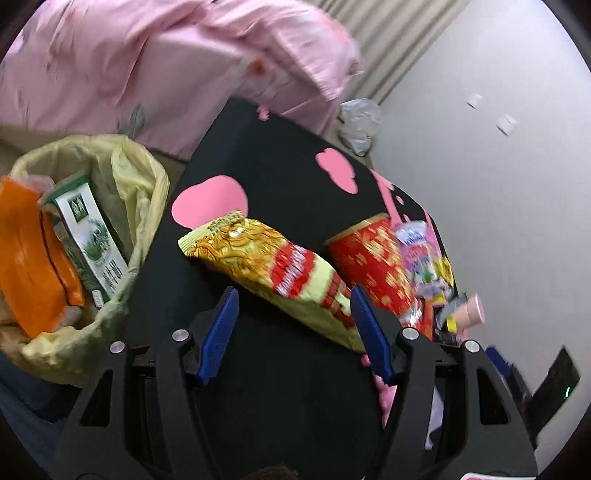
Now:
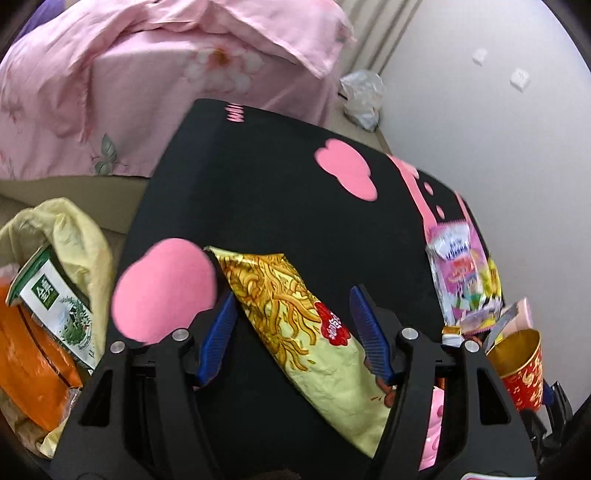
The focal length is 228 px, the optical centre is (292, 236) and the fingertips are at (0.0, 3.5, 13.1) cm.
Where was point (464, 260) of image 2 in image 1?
[420, 246]
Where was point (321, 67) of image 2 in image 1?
[332, 93]
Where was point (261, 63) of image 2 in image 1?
[287, 79]
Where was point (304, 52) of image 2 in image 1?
[323, 79]
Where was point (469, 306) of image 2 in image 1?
[422, 280]
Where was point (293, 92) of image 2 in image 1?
[306, 107]
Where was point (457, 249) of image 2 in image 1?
[414, 237]
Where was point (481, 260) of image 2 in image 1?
[436, 253]
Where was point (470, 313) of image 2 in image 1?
[423, 285]
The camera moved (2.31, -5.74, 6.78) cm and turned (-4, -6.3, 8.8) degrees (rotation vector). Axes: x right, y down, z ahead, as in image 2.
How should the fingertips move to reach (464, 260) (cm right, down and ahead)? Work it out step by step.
Match in image 1: (420, 246)
Lens distortion: too large to triangulate
Depth by eye ~ 18.1 cm
Right of the camera ~ 17.5 cm
Down from the camera ~ 2.4 cm
From the fingertips = (right, down, depth) - fingertips = (17.5, 2.4, 18.1) - (0.0, 3.5, 13.1) = (17.5, -1.1, 5.0) cm
If I closed now, would that point be between the fingertips? no
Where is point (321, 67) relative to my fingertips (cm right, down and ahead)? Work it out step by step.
Match in image 1: (332, 93)
Lens distortion: too large to triangulate
Depth by eye ~ 18.6 cm
Right of the camera ~ 3.0 cm
Down from the camera ~ -17.4 cm
From the fingertips = (right, down, depth) - fingertips = (3.0, -17.4, 18.6) - (0.0, 3.5, 13.1) = (3.0, -20.9, 5.5) cm
If I closed now, would that point be between the fingertips? no
